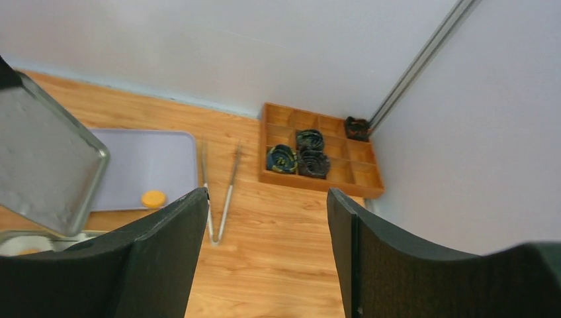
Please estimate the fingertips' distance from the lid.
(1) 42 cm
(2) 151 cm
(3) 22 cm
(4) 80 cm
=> 1
